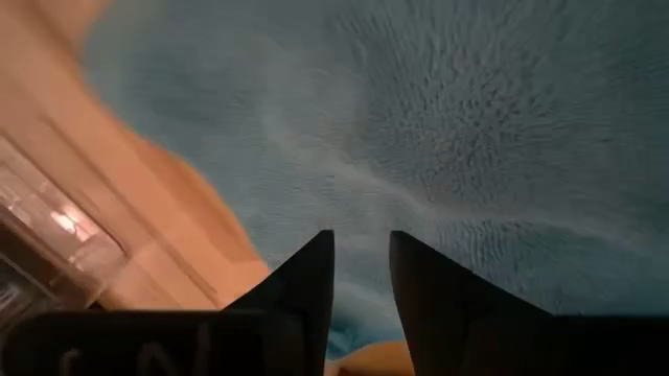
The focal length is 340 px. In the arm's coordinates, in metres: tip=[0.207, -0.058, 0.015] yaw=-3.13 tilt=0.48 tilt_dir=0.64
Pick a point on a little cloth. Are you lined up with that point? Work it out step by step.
Little cloth: at (360, 213)
Going straight down, the gripper lands at: (391, 201)
Error right in the picture ≈ -0.012 m
Error up in the picture ≈ -0.011 m
Picture right, in the arm's axes = (cos(yaw), sin(yaw)) = (cos(-3.13), sin(-3.13)) = (-1.000, -0.012)
Picture up, in the arm's axes = (-sin(yaw), cos(yaw)) = (0.012, -1.000)
Move = error right × picture right + error up × picture up = -0.012 × (-1.000, -0.012) + (-0.011) × (0.012, -1.000) = (0.012, 0.011) m
Target = tip + move = (0.207, -0.058) + (0.012, 0.011) = (0.219, -0.047) m
Length of the move = √(0.012² + 0.011²) = 0.016 m
Lined up (within 0.02 m)? 0.016 < 0.02, so yes
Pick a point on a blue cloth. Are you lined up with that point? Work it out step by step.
Blue cloth: at (360, 245)
Going straight down, the gripper lands at: (391, 201)
Error right in the picture ≈ -0.012 m
Error up in the picture ≈ -0.030 m
Picture right, in the arm's axes = (cos(yaw), sin(yaw)) = (cos(-3.13), sin(-3.13)) = (-1.000, -0.012)
Picture up, in the arm's axes = (-sin(yaw), cos(yaw)) = (0.012, -1.000)
Move = error right × picture right + error up × picture up = -0.012 × (-1.000, -0.012) + (-0.030) × (0.012, -1.000) = (0.012, 0.030) m
Target = tip + move = (0.207, -0.058) + (0.012, 0.030) = (0.219, -0.028) m
Length of the move = √(0.012² + 0.030²) = 0.032 m
Lined up (within 0.02 m)? 0.032 ≥ 0.02, so no
